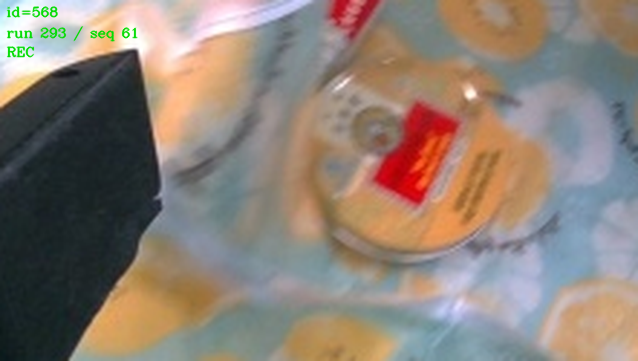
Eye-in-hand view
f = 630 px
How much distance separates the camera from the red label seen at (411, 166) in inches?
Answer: About 8.0 in.
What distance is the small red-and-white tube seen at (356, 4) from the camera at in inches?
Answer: Somewhere near 9.2 in.
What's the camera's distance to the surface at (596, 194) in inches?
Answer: Around 9.0 in.
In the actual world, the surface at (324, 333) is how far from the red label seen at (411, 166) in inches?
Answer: roughly 2.7 in
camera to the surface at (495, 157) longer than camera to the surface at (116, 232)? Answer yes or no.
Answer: yes
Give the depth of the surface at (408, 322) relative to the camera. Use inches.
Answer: Estimated at 6.6 in.
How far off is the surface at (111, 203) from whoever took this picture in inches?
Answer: It's about 3.4 in away.
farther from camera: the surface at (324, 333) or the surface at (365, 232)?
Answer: The surface at (365, 232) is the more distant one.
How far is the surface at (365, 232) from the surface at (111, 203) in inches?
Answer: Roughly 4.6 in in a straight line.
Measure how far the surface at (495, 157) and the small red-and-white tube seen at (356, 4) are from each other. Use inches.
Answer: Looks like 3.1 in.
